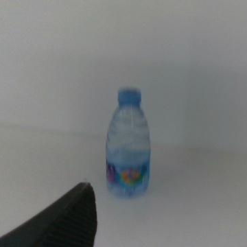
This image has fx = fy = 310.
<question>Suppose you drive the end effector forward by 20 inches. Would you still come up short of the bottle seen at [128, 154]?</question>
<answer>no</answer>
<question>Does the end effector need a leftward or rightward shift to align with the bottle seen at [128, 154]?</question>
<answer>left</answer>
